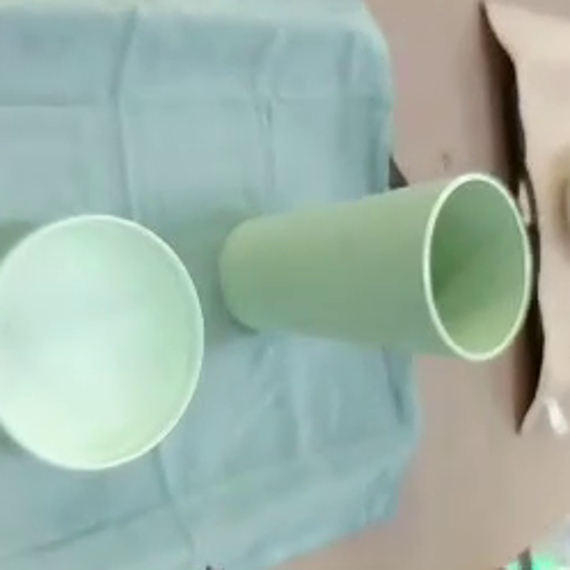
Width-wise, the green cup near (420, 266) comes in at 0.07 metres.
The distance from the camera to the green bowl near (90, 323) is 0.40 metres.
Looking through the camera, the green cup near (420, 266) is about 0.36 metres away.
